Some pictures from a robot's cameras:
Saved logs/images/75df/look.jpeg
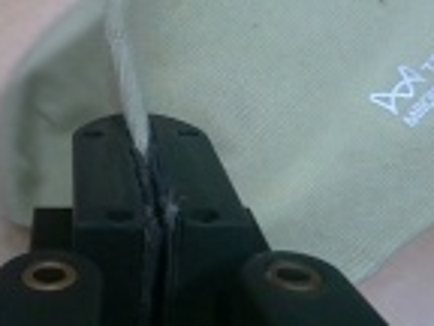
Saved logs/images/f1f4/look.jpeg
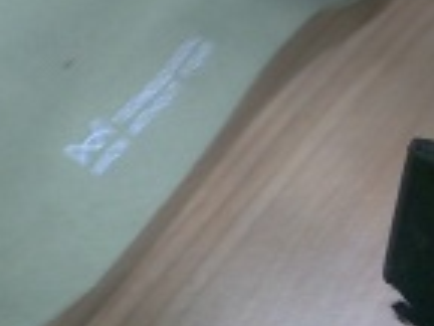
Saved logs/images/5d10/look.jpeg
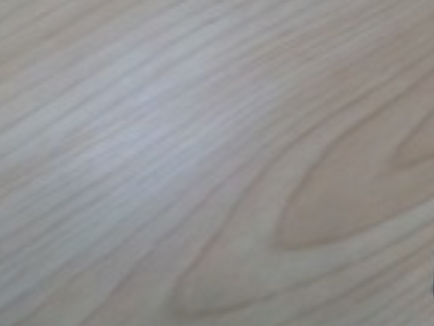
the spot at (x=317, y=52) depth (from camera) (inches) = 7
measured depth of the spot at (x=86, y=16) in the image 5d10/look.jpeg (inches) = 7
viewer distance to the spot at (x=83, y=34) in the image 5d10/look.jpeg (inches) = 6
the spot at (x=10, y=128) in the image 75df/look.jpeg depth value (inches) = 8
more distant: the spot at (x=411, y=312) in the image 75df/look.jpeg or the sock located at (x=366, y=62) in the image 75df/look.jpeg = spot at (x=411, y=312) in the image 75df/look.jpeg
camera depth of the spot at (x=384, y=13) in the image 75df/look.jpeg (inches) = 5
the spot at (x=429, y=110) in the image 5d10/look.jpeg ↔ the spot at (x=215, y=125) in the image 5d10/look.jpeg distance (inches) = 2
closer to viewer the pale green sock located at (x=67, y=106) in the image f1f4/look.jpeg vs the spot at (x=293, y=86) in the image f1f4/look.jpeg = pale green sock located at (x=67, y=106) in the image f1f4/look.jpeg
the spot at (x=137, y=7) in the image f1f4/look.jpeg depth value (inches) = 6
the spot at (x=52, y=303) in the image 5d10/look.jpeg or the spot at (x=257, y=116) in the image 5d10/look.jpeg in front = spot at (x=52, y=303) in the image 5d10/look.jpeg
